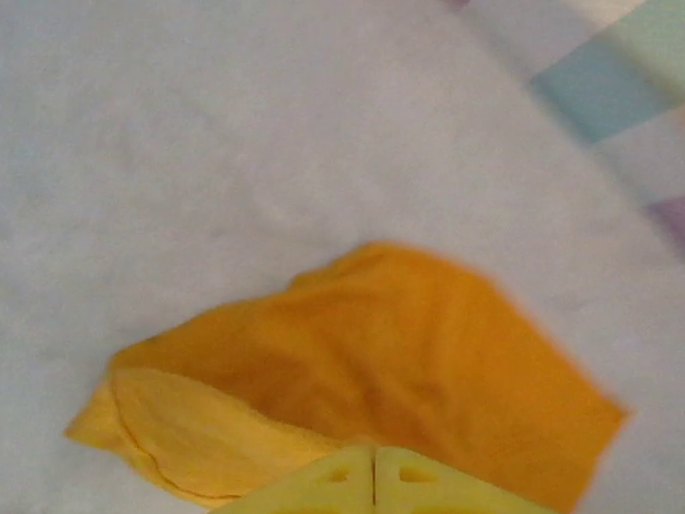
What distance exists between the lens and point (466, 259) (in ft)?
1.44

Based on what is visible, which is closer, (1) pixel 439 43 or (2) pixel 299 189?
(2) pixel 299 189

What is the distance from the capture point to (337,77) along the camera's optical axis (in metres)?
0.42

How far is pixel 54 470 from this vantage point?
320mm

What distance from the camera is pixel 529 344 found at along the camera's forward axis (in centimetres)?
44.6

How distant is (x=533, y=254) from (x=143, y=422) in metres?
0.34

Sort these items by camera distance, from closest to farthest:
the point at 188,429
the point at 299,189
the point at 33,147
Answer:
the point at 188,429
the point at 33,147
the point at 299,189

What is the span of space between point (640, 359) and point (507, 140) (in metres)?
0.24

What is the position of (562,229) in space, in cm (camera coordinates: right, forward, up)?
(19.9, 47.8, 2.5)

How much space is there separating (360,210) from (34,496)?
278mm

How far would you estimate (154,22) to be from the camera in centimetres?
38.0

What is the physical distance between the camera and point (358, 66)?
0.43 meters

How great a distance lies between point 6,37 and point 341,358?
0.30 metres

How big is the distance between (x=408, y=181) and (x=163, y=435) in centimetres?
25.6

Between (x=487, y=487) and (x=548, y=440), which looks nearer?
(x=487, y=487)

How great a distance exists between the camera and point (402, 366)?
0.40 meters

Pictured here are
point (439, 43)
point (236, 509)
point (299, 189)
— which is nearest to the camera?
point (236, 509)

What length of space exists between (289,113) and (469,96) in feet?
0.53

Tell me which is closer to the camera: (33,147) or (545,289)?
(33,147)

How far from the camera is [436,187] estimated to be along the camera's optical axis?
0.44 m

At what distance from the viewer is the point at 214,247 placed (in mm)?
371

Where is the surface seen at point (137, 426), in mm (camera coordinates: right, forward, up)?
(-115, 305, -96)

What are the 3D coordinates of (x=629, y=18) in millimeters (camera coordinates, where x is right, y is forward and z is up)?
(211, 386, 175)
